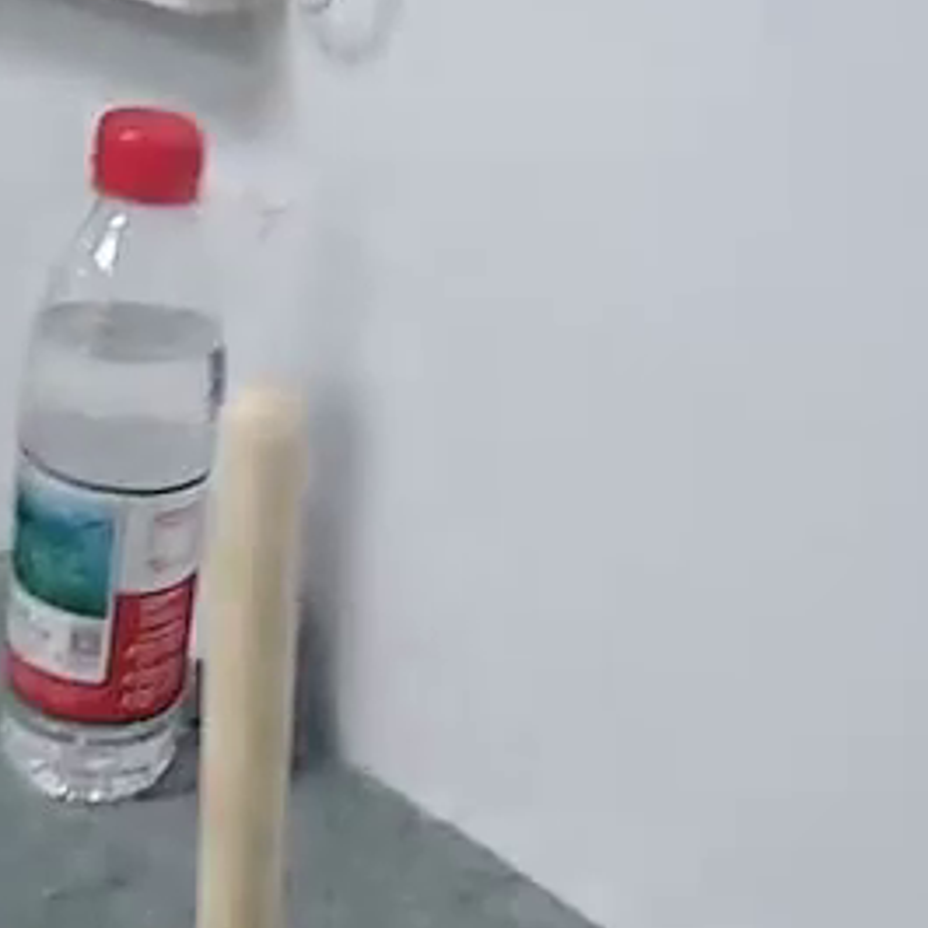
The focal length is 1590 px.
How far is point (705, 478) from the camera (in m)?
0.431
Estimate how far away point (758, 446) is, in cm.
41.7
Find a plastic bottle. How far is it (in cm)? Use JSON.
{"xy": [124, 355], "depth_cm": 45.7}
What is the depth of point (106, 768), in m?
0.531
